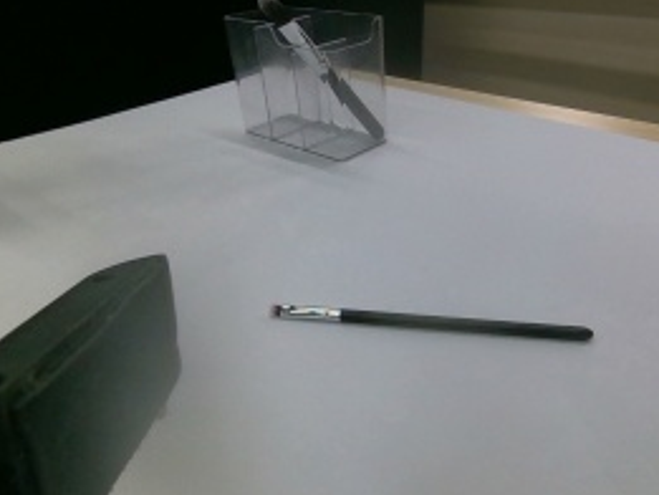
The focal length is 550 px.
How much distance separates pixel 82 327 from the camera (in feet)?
0.214

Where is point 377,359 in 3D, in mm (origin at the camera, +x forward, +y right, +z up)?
(239, 21, -49)

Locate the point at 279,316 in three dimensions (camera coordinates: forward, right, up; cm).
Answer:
(27.3, -2.4, -3.4)

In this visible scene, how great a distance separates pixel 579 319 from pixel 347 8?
1.095m

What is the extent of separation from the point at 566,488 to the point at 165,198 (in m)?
0.323

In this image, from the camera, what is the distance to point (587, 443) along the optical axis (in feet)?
0.614

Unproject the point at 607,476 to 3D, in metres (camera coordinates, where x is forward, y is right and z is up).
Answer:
(0.175, 0.093, -0.077)

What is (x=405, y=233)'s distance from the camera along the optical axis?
1.073 ft

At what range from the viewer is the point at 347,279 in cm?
29.3

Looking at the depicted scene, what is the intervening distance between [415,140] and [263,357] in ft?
0.870

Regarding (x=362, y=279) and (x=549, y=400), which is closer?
(x=549, y=400)

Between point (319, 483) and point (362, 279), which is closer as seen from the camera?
point (319, 483)

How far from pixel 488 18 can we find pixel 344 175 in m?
1.379

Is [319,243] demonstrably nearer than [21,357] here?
No

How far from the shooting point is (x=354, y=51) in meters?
0.400

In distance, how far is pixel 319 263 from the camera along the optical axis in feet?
1.015

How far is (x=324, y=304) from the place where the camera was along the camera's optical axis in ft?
0.910

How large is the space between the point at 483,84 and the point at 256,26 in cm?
137.8

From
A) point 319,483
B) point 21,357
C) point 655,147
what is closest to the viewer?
point 21,357

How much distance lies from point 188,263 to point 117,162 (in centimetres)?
19.6

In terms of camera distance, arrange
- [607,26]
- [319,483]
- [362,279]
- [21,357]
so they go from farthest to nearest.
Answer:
1. [607,26]
2. [362,279]
3. [319,483]
4. [21,357]

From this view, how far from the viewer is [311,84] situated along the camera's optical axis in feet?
1.349

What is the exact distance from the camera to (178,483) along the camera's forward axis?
20.0 centimetres
